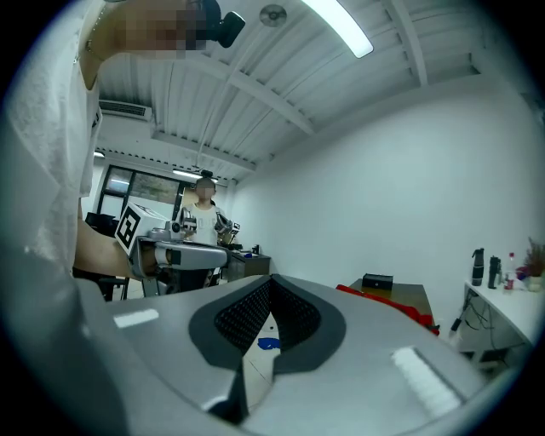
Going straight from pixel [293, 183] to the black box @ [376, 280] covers 163 centimetres.
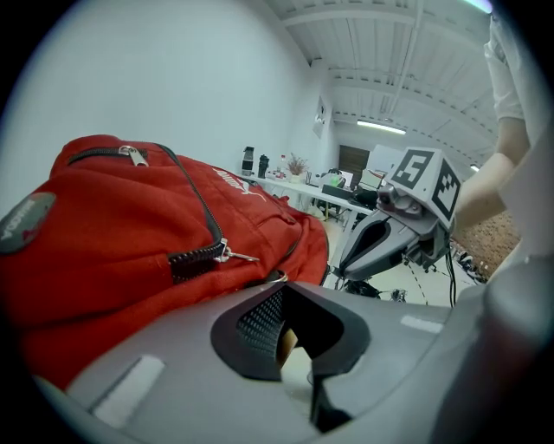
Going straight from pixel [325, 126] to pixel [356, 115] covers 175 centimetres.
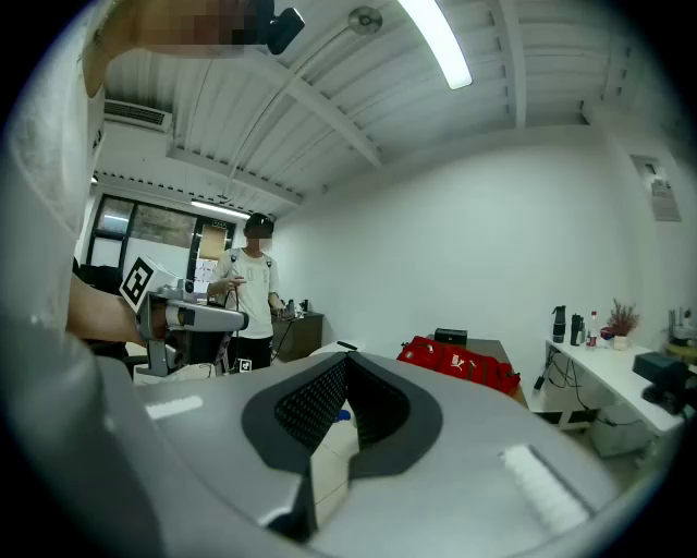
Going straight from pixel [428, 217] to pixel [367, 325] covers 128 centimetres.
